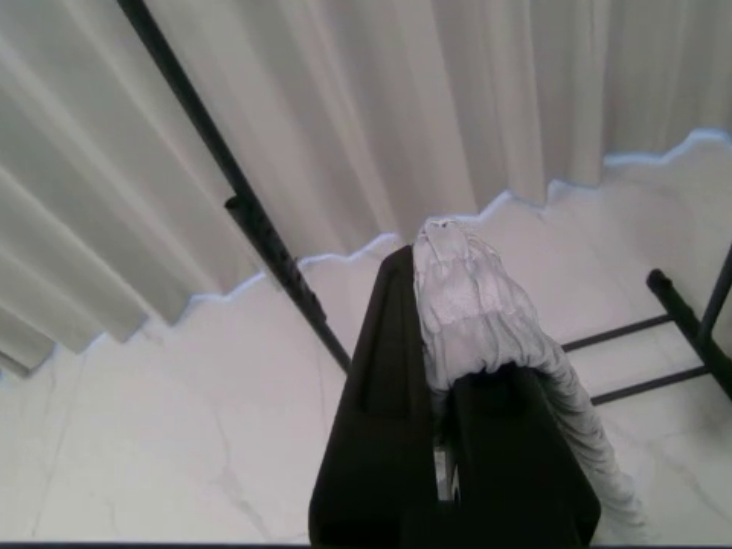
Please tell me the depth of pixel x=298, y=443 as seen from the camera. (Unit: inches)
Roughly 47.3 inches from the viewpoint.
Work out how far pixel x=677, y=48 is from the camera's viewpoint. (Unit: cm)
I'd estimate 118.2 centimetres.
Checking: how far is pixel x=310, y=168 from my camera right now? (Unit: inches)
It's roughly 52.3 inches from the lens.
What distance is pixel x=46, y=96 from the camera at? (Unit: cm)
The depth is 110.8 centimetres.
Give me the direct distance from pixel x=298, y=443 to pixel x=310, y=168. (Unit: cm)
My estimate is 70.7 centimetres.
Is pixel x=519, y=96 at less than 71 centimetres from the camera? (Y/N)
N
